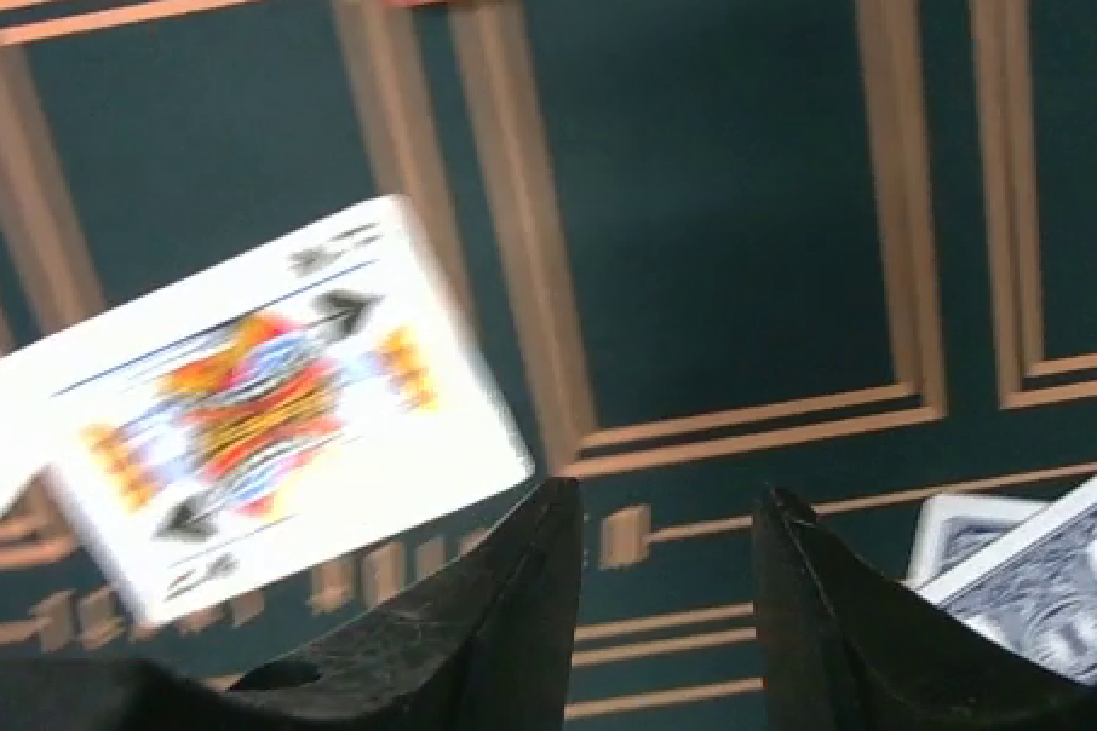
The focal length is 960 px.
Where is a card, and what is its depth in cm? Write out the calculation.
Pixel: (294, 405)
Endpoints: (206, 272), (328, 557)
Size in the image = sqrt((328 - 206)^2 + (557 - 272)^2) = 310 px
Actual size ≈ 6.3 cm
Distance = focal length * actual size / size in the image = 960 * 6.3 / 310 = 19.5 cm
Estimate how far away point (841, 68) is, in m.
0.17
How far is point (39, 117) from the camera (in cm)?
17.4
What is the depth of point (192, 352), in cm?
18.7
